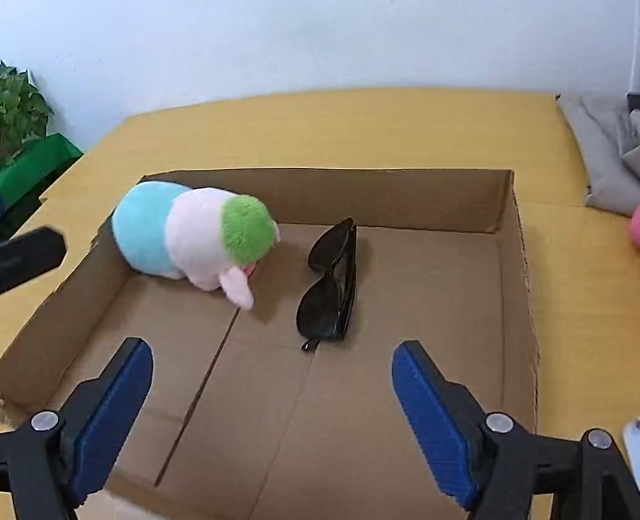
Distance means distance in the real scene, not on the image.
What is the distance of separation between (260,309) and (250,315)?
0.042 feet

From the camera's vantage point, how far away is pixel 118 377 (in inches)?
3.46

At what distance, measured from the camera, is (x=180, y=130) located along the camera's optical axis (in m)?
0.794

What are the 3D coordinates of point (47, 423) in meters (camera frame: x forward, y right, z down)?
(0.065, -0.060, 0.039)

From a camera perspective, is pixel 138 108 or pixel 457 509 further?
pixel 138 108

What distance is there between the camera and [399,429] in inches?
11.13

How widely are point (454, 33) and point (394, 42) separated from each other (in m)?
0.131

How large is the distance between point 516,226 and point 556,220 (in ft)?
0.514

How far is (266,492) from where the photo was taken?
0.257 m

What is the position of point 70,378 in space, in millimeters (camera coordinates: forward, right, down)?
(346, -271, 138)

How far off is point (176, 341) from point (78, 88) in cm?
102.3

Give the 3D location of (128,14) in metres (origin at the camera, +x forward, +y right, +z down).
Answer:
(0.738, -0.469, -0.625)

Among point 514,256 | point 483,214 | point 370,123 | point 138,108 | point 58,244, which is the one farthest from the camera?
point 138,108

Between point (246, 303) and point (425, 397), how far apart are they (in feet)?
0.940

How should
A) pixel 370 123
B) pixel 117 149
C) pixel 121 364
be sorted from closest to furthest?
pixel 121 364 → pixel 370 123 → pixel 117 149

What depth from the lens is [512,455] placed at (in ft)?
0.222

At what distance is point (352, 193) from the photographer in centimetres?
41.9

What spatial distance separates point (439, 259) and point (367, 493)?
24.9 cm

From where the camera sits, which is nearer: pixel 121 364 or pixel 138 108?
pixel 121 364

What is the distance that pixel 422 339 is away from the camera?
338 millimetres

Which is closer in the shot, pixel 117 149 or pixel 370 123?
pixel 370 123

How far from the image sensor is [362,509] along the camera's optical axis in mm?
241

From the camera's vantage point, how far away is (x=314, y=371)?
0.332m
